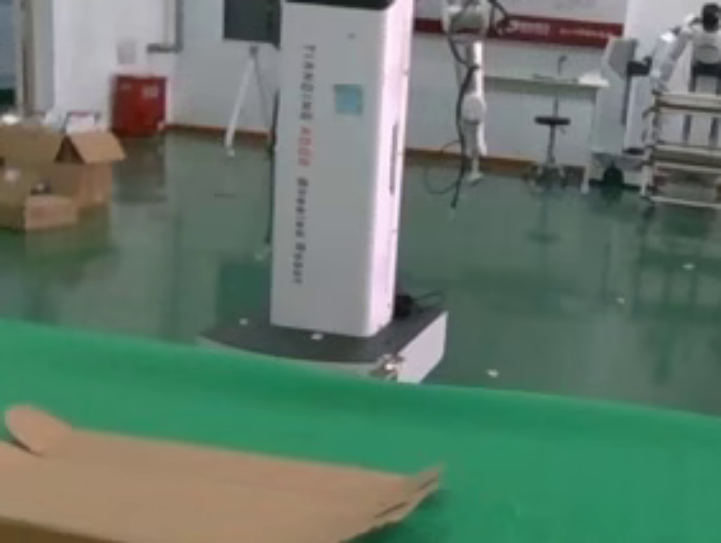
Q: Estimate how far from the lens the surface at (696, 279) is. Use feet. Answer in a sentence.
A: From the viewpoint of this photo, the surface at (696, 279) is 14.9 feet away.
Q: What is the distance between the camera and the surface at (3, 123)? Use feet. Answer in a sentence.
A: The distance from the camera to the surface at (3, 123) is 17.1 feet.
Q: Please compute the straight-line distance between the surface at (3, 123) and the surface at (49, 281). Use feet. Answer in a sentence.
A: A string stretched from the surface at (3, 123) to the surface at (49, 281) would measure 4.5 feet.
Q: When you look at this photo, can you tell me which of the two, the surface at (217, 437) or the surface at (171, 21), is positioned farther away from the camera that took it? Answer in a sentence.
A: Comparing the surface at (217, 437) with the surface at (171, 21), the object at greater depth is the surface at (171, 21).
Q: Answer this for the image: the surface at (500, 452) closer to the camera than the surface at (49, 281)? Reply YES or NO.
A: YES
Q: How far does the surface at (500, 452) sit from the surface at (171, 21)? Use feet. Answer in a sentence.
A: The surface at (500, 452) lies at a distance from the surface at (171, 21) of about 23.4 feet.
Q: What's the depth to the surface at (54, 121)? Use feet. Answer in a sentence.
A: The surface at (54, 121) has a depth from the camera of 19.1 feet.
